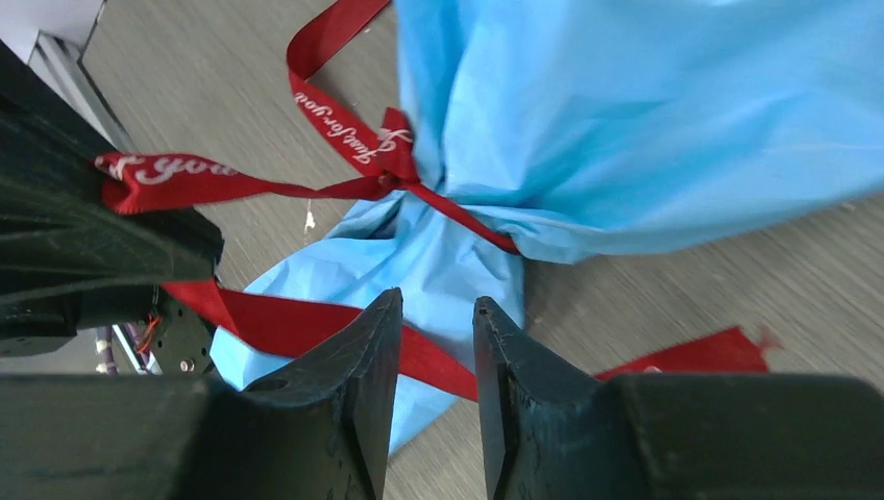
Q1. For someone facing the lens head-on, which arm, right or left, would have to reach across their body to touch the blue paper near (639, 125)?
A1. right

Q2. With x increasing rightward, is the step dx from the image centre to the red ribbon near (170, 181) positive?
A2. no

